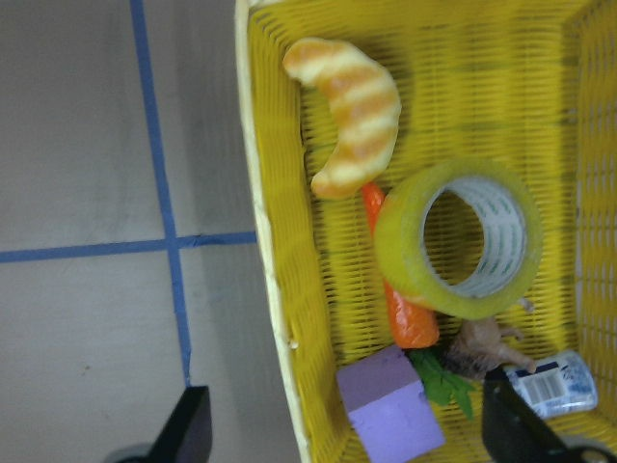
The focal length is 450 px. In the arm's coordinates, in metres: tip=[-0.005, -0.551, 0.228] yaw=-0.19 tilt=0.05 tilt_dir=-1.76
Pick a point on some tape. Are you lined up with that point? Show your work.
Tape: at (494, 192)
Where the gripper would land: (327, 263)
Error right in the image ≈ 0.118 m
Error up in the image ≈ 0.058 m
Image right, in the arm's axes = (cos(yaw), sin(yaw)) = (cos(-0.19), sin(-0.19)) = (0.982, -0.189)
Image up, in the arm's axes = (-sin(yaw), cos(yaw)) = (0.189, 0.982)
Move = error right × image right + error up × image up = 0.118 × (0.982, -0.189) + 0.058 × (0.189, 0.982) = (0.127, 0.035) m
Target = tip + move = (-0.005, -0.551) + (0.127, 0.035) = (0.122, -0.516) m
Length of the move = √(0.127² + 0.035²) = 0.132 m
Lined up (within 0.02 m)? 0.132 ≥ 0.02, so no
